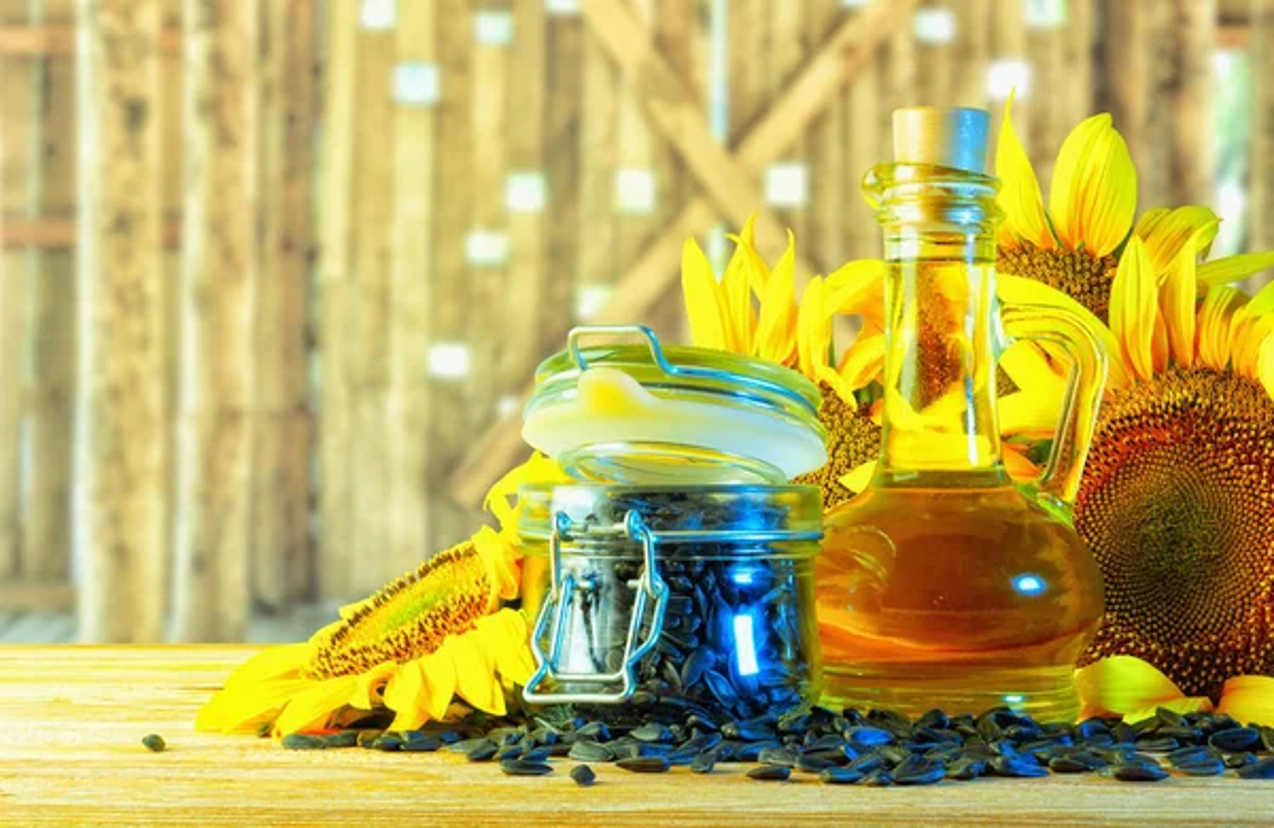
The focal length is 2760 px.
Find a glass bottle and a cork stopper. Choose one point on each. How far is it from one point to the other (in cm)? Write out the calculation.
Glass bottle: at (943, 474), depth ≈ 91.7 cm
Cork stopper: at (941, 136), depth ≈ 90.2 cm
Difference across the image ≈ 11.1 cm
Depth difference = 91.7 - 90.2 = 1.5 cm
Distance = sqrt(difference across the image^2 + depth difference^2) = sqrt(11.1^2 + 1.5^2) = 11.2 cm
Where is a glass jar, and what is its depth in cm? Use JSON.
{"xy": [672, 531], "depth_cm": 87.0}
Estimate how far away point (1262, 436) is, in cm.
97.8
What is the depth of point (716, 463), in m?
0.890
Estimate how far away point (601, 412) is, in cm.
88.0
